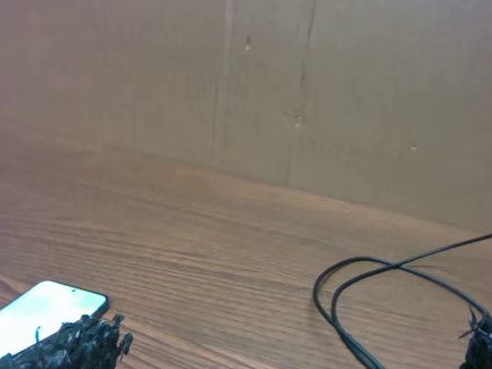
The gripper tips — how far from the phone at (x=53, y=304)? Use a full sentence.

From the fingertips, the distance to the phone at (x=53, y=304) comes to 32.1 centimetres.

